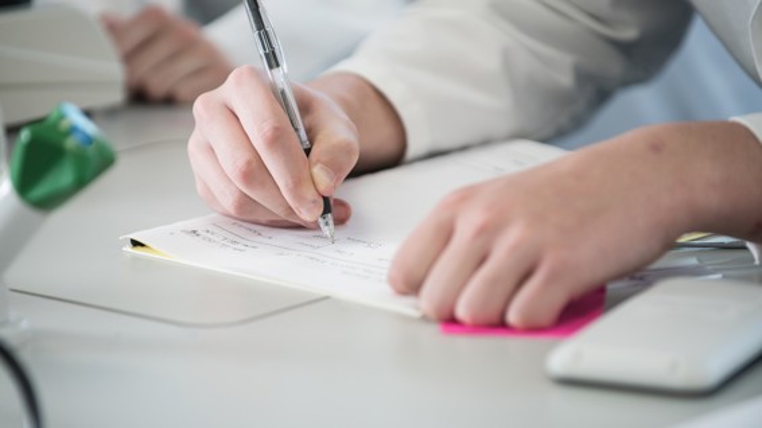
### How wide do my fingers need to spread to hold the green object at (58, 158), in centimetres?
4.7 centimetres.

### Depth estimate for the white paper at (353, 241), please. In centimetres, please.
101.4 centimetres.

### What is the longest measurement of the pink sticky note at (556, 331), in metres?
0.081 metres.

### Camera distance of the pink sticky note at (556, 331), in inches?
33.4 inches.

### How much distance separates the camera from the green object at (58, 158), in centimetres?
79.0 centimetres.

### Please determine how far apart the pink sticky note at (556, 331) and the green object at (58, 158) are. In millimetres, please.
256 millimetres.

